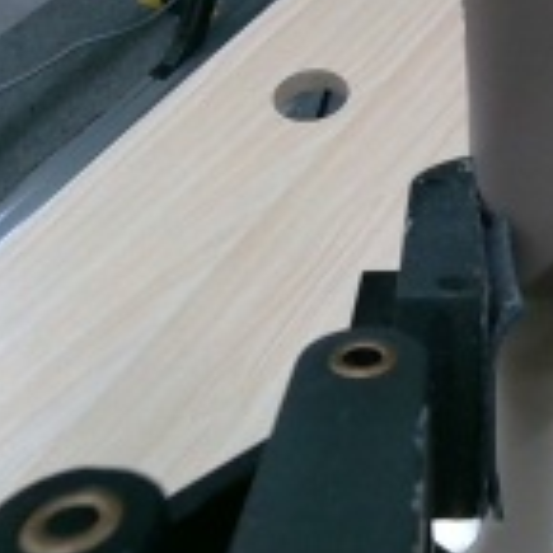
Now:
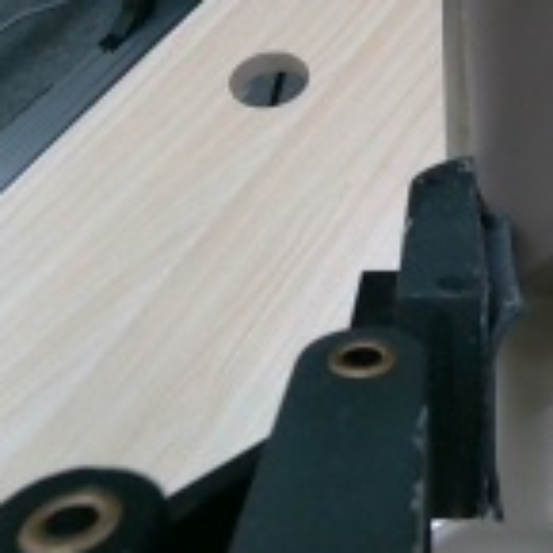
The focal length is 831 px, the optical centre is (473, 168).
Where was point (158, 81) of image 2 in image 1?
[205, 96]
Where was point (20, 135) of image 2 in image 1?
[72, 158]
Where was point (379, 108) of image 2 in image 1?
[414, 125]
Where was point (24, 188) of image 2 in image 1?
[76, 191]
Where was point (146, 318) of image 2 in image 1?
[185, 315]
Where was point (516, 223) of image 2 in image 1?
on the gripper
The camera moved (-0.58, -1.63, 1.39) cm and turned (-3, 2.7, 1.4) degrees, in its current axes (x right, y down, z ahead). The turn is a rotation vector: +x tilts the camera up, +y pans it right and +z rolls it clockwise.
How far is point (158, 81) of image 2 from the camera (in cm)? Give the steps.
In image 1: (205, 96)
Lens distortion: small
With the camera's turn undone = (205, 96) rotated by (3, -2.7, -1.4) degrees = (157, 58)
Disparity in y = 58 - 81 = -23 px
Pixels from centre = 58 - 168 = -110 px
Depth = (focal length × move down - pixels from centre × move ahead) / disparity = (831 × (-1.63) - (-110) × 1.39) / (-23) = (-1354.53 - (-152.9)) / (-23) = -1201.63 / (-23) = 52.2 cm
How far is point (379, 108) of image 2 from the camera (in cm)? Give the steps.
In image 1: (414, 125)
Lens distortion: small
With the camera's turn undone = (414, 125) rotated by (3, -2.7, -1.4) degrees = (373, 83)
Disparity in y = 83 - 108 = -25 px
Pixels from centre = 83 - 168 = -85 px
Depth = (focal length × move down - pixels from centre × move ahead) / disparity = (831 × (-1.63) - (-85) × 1.39) / (-25) = (-1354.53 - (-118.15)) / (-25) = -1236.38 / (-25) = 49.5 cm
